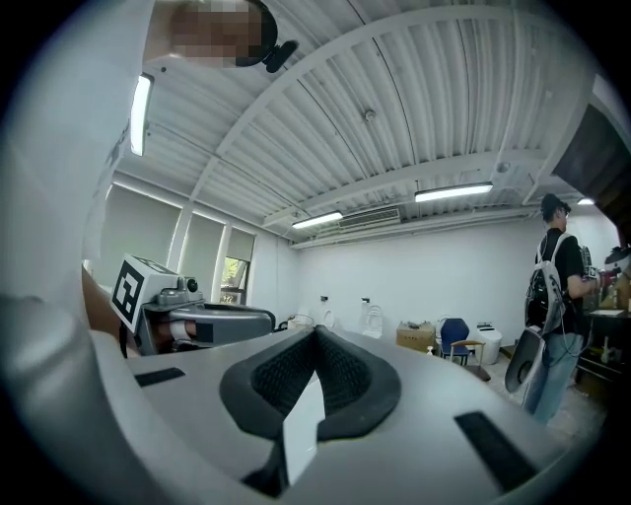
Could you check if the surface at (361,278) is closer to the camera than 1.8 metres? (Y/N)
N
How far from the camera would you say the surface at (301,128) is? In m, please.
1.37 metres
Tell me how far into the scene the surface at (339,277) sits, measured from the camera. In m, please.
3.70 metres
